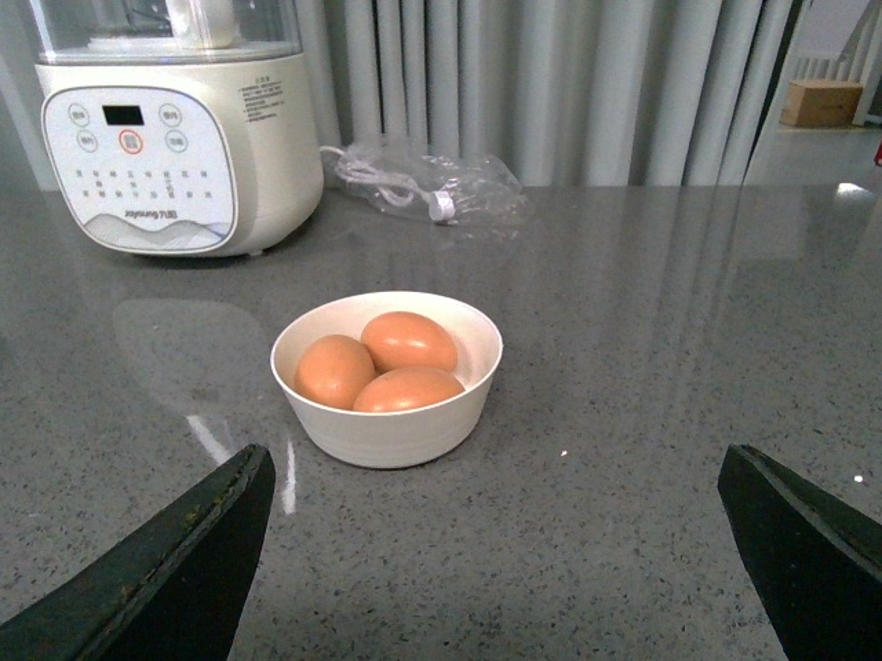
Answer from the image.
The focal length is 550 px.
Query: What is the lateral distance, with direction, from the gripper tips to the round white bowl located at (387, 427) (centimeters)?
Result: 3.2 cm left
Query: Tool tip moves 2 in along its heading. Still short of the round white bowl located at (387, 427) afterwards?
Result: Yep
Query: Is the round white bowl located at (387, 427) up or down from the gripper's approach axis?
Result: Down
